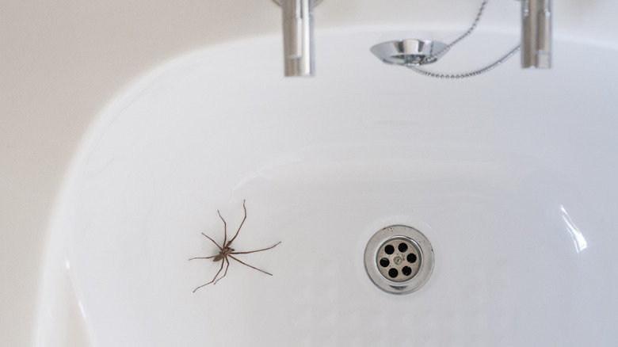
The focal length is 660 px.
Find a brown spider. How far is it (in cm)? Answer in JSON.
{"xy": [229, 252], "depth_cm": 62.8}
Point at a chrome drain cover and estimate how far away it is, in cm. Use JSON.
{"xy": [398, 259], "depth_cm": 65.3}
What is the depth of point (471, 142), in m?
0.622
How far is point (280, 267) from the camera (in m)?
0.639
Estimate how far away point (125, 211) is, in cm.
56.6
